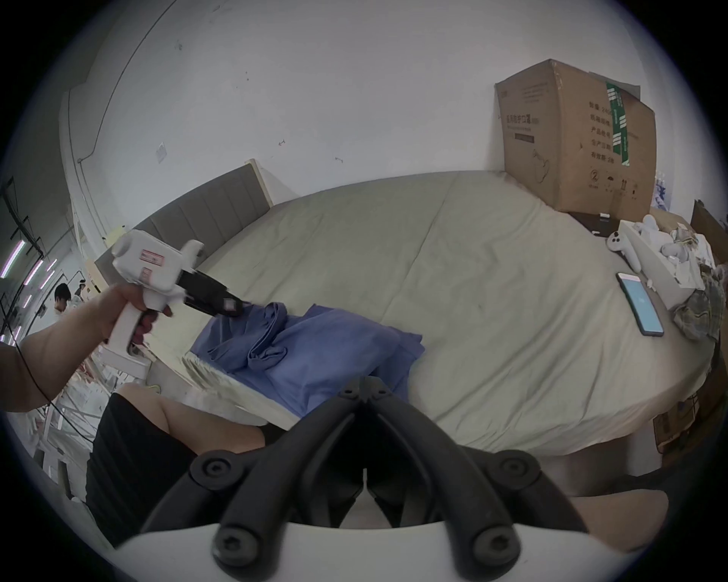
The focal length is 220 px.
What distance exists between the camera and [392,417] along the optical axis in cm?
7.3

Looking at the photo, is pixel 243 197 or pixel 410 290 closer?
pixel 410 290

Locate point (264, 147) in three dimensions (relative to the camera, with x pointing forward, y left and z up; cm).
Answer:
(112.3, 65.9, 95.3)

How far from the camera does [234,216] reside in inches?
42.54

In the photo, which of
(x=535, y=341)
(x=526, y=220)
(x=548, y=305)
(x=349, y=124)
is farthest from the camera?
(x=349, y=124)

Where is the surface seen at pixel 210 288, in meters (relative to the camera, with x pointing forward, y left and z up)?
(0.292, 0.248, 0.005)

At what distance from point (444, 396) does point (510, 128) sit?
114.8 centimetres

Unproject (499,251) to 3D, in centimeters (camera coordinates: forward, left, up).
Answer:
(38.1, -27.7, 8.1)

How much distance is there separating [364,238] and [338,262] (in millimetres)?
115

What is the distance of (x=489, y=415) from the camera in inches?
7.16

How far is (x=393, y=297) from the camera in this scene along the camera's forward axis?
358 millimetres

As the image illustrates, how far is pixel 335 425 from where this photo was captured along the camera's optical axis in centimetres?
7.0

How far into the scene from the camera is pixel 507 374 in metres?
0.208

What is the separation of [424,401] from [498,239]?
388 millimetres

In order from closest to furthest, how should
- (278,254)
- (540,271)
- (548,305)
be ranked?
(548,305) < (540,271) < (278,254)

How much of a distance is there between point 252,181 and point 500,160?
1516 millimetres

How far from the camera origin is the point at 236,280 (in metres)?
0.582

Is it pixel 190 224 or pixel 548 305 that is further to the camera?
pixel 190 224

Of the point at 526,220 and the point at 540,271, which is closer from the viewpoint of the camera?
the point at 540,271

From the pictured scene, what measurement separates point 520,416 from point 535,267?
0.284m

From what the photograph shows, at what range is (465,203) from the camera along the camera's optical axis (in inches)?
23.70

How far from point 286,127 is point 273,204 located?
56.8cm

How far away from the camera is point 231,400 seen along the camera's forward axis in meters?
0.390
